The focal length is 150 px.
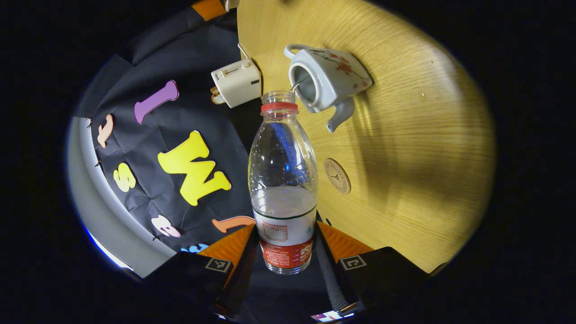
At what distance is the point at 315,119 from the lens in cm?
32.8

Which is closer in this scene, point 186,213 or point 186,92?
point 186,92

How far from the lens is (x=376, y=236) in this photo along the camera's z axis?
0.298 meters

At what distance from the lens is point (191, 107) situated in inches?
20.01

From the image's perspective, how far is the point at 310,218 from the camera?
0.110 m

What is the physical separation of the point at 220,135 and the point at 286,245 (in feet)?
1.942

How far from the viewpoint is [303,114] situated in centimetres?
36.6

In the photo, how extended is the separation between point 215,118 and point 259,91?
0.790ft

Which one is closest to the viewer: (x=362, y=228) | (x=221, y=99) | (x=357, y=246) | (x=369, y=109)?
(x=357, y=246)

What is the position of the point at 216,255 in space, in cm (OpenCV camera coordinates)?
(-5.1, 7.4, 7.6)

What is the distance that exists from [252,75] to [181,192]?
27.53 inches

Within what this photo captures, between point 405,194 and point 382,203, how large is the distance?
0.079 metres

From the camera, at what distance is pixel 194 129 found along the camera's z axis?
1.757ft

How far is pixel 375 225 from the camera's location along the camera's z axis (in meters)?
0.287

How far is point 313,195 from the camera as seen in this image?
0.364ft

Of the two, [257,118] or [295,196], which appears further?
[257,118]

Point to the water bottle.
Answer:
(282,180)

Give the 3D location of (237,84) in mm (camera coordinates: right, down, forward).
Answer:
(-149, -278, 354)
